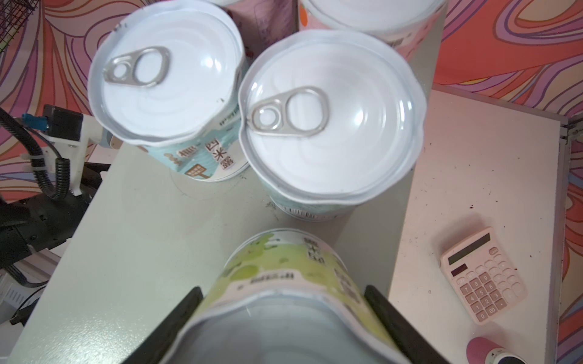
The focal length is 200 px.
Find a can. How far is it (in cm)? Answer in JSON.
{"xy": [332, 101], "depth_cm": 8.5}
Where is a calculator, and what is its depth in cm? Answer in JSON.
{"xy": [478, 269], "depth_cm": 40.1}
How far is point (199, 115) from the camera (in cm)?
9.1
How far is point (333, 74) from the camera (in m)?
0.09
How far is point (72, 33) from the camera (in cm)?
51.2
